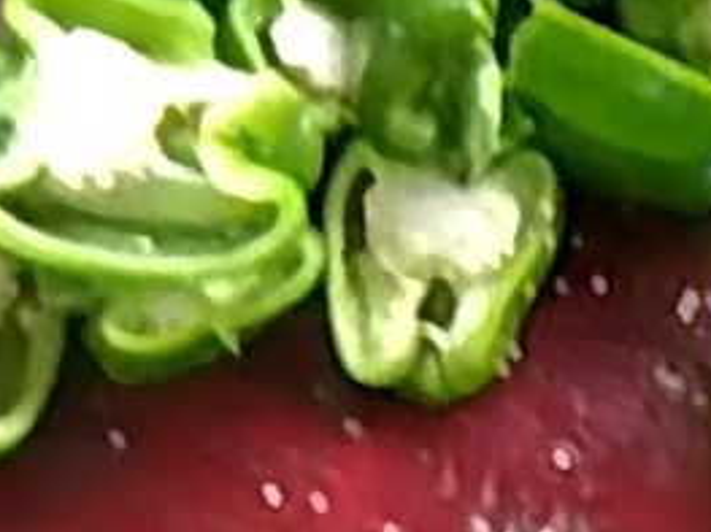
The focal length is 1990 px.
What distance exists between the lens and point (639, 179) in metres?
0.604

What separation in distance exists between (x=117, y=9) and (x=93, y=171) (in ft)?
0.169

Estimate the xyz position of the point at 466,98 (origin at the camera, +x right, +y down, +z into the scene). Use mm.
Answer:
(33, -50, 592)

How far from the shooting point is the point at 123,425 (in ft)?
2.024

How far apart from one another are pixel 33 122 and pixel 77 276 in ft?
0.153

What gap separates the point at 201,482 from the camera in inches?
23.83

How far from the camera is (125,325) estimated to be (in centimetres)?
58.2

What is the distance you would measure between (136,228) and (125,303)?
24 mm

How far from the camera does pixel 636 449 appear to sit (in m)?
0.599

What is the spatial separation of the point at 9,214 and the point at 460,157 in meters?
0.135

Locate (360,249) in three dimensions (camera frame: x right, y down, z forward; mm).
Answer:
(2, -5, 622)

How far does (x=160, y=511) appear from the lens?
0.601m

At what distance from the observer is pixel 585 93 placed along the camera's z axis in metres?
0.599

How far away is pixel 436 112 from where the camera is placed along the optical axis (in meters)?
0.594

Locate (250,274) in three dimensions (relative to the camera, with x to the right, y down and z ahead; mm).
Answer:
(-31, 2, 588)

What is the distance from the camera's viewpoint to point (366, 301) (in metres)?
0.617

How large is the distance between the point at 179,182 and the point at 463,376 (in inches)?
4.07
